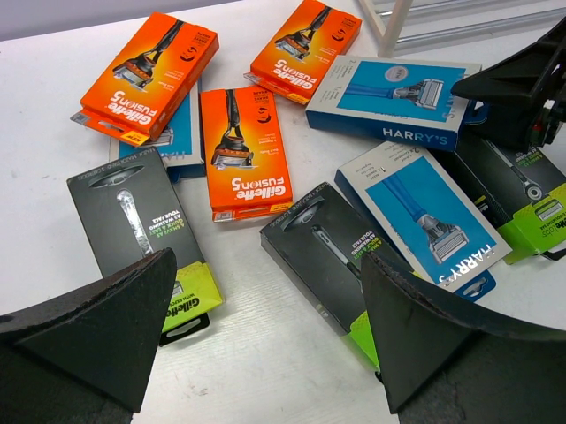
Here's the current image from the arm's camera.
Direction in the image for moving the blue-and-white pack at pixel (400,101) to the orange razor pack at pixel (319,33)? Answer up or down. up
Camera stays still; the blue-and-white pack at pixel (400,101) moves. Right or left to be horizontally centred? left
